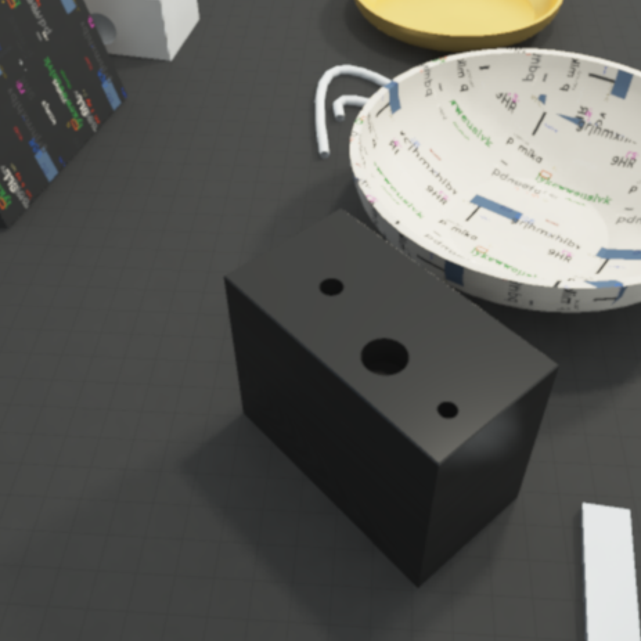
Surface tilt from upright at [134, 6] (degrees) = 0
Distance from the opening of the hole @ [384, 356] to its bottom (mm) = 12
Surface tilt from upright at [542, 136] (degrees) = 58
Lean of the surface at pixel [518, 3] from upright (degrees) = 90
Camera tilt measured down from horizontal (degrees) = 48
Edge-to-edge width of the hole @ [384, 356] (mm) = 15
